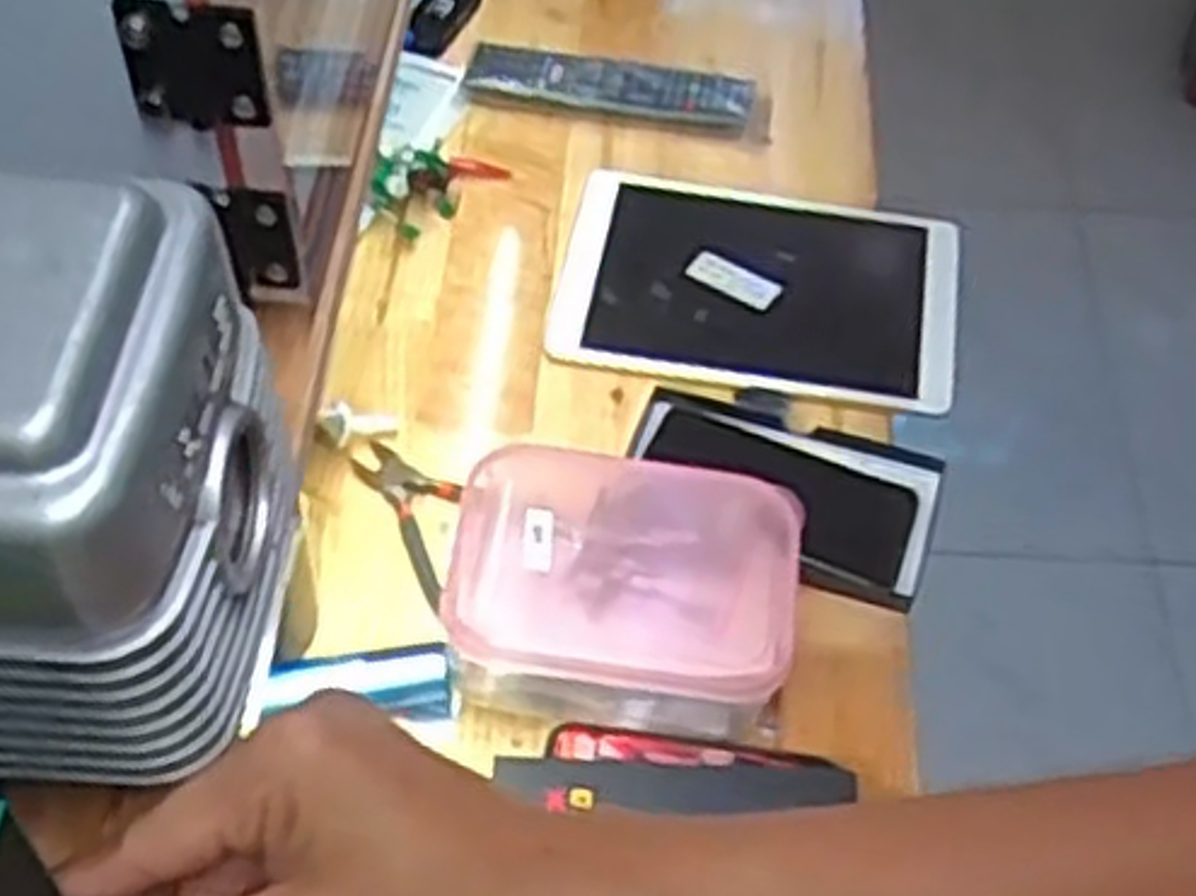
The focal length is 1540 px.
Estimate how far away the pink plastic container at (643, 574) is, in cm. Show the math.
Endpoints: (440, 595), (798, 595)
True size ~ 18.5 cm
Size in the image = 798 - 440 = 358 px
Distance = focal length * true size / size in the image = 1540 * 18.5 / 358 = 79.6 cm
